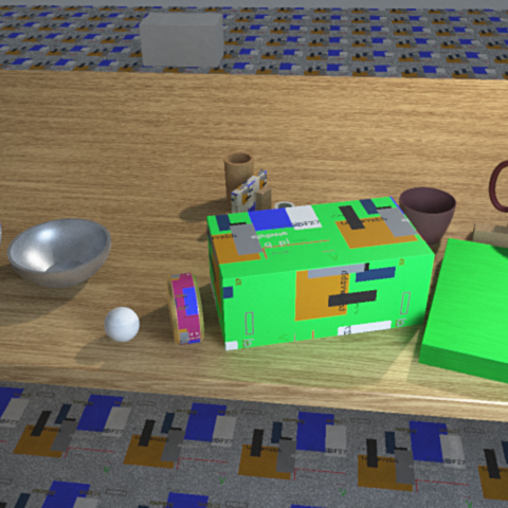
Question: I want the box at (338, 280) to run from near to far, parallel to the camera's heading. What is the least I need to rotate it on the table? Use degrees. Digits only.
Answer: 80

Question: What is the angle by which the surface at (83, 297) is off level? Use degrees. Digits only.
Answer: 0

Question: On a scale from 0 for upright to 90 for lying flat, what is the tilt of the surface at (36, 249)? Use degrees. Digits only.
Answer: 39

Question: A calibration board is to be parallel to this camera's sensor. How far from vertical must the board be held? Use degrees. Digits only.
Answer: 34

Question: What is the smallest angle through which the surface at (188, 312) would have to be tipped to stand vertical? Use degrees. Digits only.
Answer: 31

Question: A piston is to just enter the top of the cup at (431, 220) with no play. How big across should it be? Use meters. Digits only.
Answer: 0.079

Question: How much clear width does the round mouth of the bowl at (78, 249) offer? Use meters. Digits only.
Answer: 0.131

